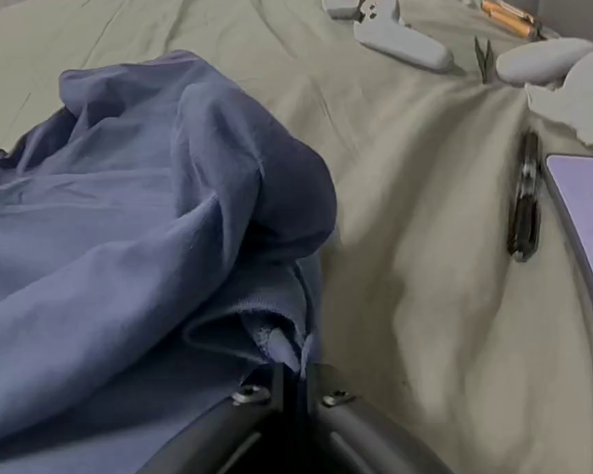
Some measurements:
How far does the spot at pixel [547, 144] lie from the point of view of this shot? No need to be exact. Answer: around 0.26 meters
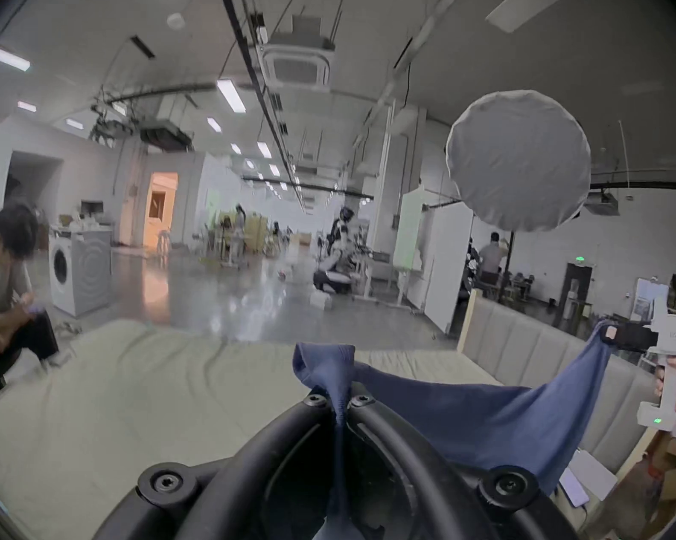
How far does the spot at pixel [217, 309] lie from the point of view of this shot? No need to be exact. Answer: around 2.71 meters
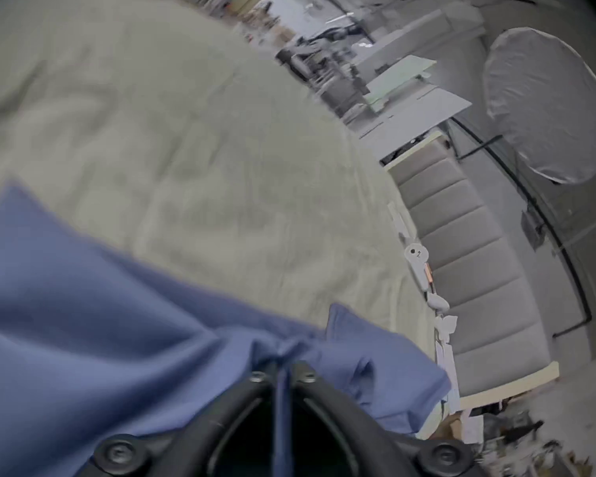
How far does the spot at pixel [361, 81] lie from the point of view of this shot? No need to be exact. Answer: around 3.02 meters
